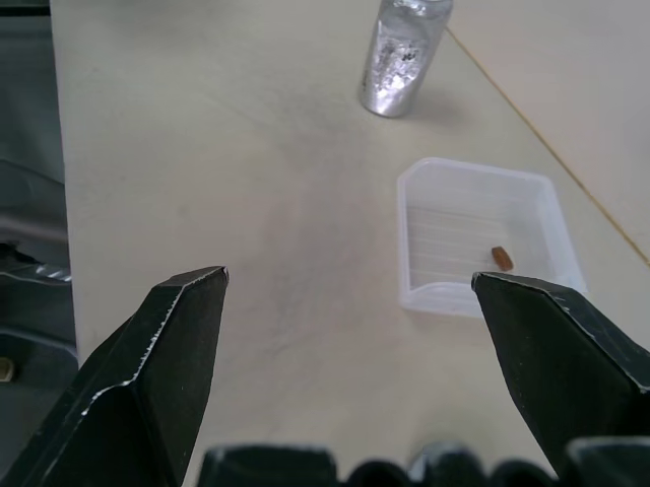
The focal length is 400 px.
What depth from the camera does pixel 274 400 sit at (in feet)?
0.694

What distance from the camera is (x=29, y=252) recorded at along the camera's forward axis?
1.533 ft

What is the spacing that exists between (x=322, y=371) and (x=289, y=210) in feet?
0.369

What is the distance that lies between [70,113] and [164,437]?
30.9 cm

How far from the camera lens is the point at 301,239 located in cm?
27.0

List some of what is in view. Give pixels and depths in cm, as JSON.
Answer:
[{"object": "box", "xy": [486, 239], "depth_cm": 29.3}, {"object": "jar", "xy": [403, 56], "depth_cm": 30.4}]

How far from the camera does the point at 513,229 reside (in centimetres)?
30.1

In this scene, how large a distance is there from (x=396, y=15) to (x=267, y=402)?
0.273 m

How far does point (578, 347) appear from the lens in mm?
66

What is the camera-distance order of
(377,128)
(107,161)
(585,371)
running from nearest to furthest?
(585,371) → (107,161) → (377,128)

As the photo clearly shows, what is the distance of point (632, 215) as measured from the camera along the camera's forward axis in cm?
33.2

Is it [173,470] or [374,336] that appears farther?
[374,336]

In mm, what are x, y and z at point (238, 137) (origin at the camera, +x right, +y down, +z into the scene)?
(-63, -82, 311)

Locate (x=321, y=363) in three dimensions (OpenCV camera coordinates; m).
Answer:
(0.001, 0.067, 0.226)

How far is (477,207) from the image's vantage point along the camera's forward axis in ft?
0.973

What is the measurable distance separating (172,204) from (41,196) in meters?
0.273

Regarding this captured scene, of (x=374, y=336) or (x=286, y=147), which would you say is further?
(x=286, y=147)

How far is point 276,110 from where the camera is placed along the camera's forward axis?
0.335 m
